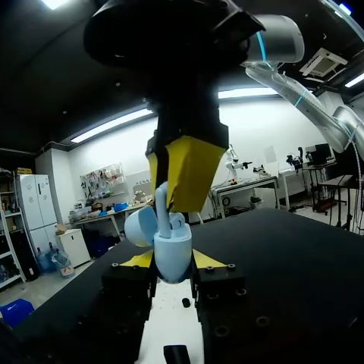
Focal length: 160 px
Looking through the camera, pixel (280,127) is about 289 centimetres away.
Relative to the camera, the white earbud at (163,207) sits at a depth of 9 centimetres.
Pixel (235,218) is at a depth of 61 centimetres.
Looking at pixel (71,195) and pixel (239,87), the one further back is pixel (71,195).
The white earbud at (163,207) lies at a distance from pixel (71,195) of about 406 centimetres.
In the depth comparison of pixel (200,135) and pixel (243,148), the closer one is pixel (200,135).
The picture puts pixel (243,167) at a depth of 258 centimetres.
